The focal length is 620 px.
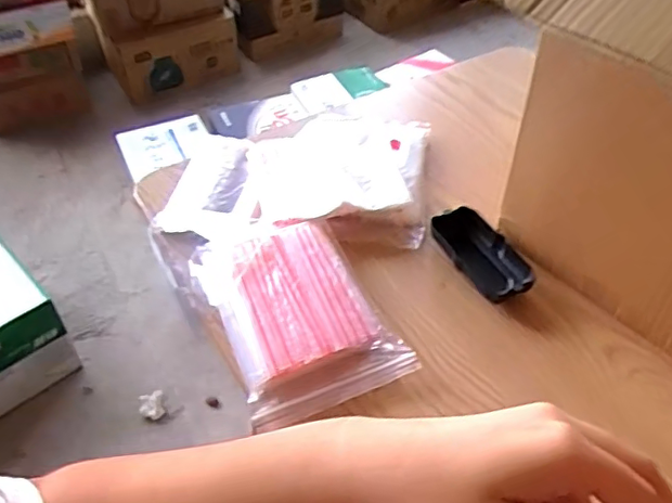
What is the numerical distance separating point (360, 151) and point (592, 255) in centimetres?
29.8

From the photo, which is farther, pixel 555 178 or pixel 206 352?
pixel 206 352

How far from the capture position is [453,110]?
33.37 inches

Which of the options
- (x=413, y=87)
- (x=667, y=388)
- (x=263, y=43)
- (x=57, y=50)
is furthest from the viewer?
(x=263, y=43)

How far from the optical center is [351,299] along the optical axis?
0.545 meters

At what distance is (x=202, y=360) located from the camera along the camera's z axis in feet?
4.643

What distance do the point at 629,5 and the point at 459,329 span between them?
0.963ft

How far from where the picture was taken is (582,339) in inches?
21.31

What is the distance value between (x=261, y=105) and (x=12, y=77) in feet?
3.476

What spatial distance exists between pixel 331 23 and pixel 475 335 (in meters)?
2.212

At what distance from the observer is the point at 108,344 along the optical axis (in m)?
1.497

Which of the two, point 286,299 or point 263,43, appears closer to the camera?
point 286,299

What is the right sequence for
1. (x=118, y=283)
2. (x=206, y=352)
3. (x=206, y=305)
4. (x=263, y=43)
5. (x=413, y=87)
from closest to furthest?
(x=206, y=305) → (x=413, y=87) → (x=206, y=352) → (x=118, y=283) → (x=263, y=43)

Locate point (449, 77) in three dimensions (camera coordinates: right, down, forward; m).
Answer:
(0.157, -0.241, 0.864)

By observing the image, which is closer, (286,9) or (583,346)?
(583,346)

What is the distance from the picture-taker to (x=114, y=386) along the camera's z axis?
55.07 inches

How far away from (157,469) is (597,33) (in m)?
0.338

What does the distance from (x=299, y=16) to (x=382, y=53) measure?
410 mm

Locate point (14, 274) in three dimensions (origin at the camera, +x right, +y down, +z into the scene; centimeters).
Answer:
(-69.9, 5.1, 135.6)

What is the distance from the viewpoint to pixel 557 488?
0.246 metres

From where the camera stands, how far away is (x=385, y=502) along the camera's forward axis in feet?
0.821

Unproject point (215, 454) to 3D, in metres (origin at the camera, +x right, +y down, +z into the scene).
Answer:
(-0.062, 0.104, 0.318)

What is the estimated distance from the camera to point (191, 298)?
59.8cm
